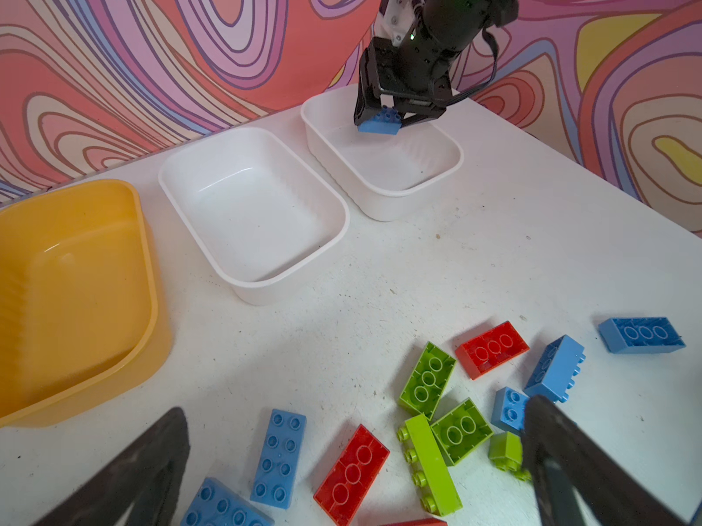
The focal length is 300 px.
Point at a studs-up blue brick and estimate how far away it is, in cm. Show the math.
Location: (285, 428)
Edges: (261, 454), (297, 463)
Span in pixels = sqrt((297 - 261)^2 + (463 - 454)^2) = 37 px
Physical span: about 3.1 cm
Depth = focal length * physical span / span in pixels = 300 * 3.1 / 37 = 25.1 cm
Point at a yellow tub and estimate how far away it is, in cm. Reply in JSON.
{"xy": [57, 336], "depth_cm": 31.9}
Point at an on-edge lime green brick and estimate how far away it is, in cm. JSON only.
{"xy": [440, 499], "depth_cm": 22.5}
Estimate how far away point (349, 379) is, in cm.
30.3
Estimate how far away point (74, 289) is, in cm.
35.0
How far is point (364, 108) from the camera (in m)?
0.379
